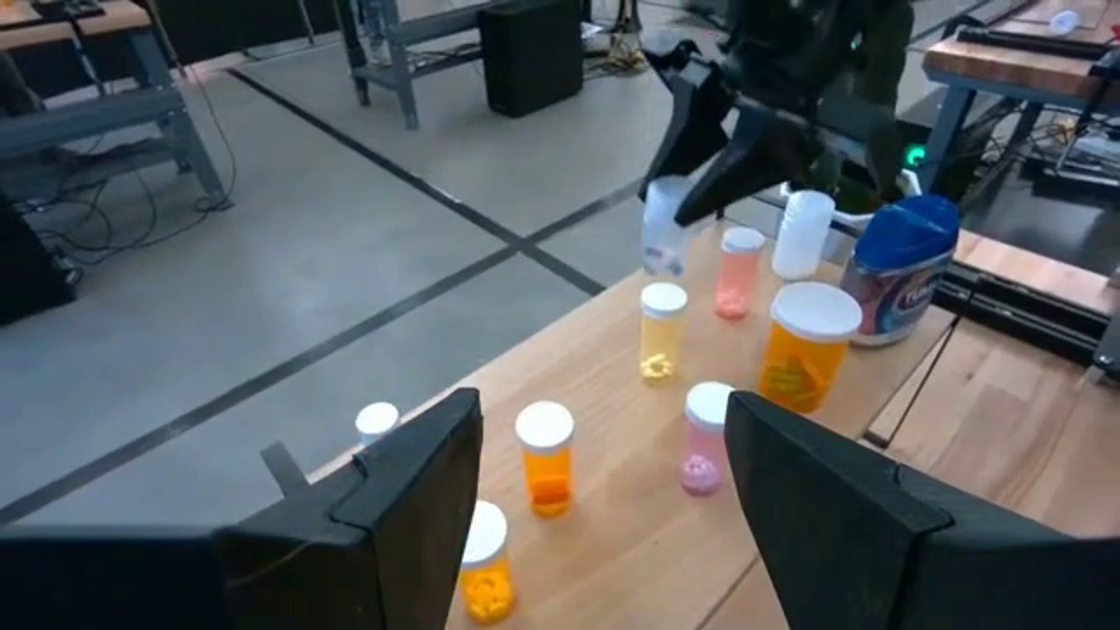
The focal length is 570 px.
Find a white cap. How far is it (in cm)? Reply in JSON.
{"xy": [814, 308], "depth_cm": 30.9}
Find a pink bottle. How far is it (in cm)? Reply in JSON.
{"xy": [744, 242], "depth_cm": 37.1}
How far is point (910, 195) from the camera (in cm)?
33.4
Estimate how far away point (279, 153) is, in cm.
314.0
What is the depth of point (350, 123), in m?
3.43
